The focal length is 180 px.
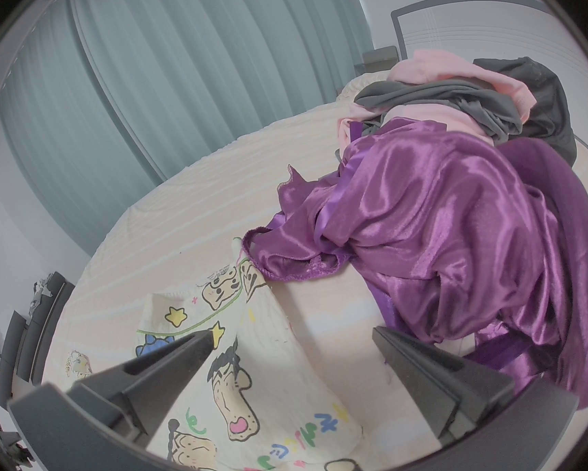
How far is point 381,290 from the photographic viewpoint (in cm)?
10.1

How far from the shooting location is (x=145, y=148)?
91.5 centimetres

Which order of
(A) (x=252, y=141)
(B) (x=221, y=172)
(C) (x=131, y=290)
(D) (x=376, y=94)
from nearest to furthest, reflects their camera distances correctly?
1. (D) (x=376, y=94)
2. (C) (x=131, y=290)
3. (B) (x=221, y=172)
4. (A) (x=252, y=141)

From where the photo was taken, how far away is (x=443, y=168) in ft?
0.200

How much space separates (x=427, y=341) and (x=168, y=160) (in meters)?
1.443

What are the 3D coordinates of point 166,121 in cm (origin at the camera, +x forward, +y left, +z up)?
(85.4, 80.2, 73.8)

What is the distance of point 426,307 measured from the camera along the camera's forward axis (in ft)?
0.231

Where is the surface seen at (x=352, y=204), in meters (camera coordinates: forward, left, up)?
(0.088, -0.030, 0.016)

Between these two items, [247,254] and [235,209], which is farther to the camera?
[235,209]

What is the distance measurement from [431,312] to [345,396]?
0.064 m

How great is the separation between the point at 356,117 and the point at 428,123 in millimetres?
138

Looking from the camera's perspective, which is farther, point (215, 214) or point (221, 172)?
point (221, 172)

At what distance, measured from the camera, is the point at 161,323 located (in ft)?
0.434

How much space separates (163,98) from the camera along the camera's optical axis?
0.764m

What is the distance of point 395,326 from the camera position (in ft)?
0.279

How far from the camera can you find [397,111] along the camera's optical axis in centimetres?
14.8

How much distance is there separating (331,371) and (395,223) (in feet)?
0.296

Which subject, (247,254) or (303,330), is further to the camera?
(247,254)

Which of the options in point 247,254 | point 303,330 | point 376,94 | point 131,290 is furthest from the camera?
point 131,290

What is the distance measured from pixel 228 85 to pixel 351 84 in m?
0.687

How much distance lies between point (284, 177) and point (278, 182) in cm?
1.6

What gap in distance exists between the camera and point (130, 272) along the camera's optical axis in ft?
0.871

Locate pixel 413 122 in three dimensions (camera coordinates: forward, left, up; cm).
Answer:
(12.1, -10.4, 9.8)
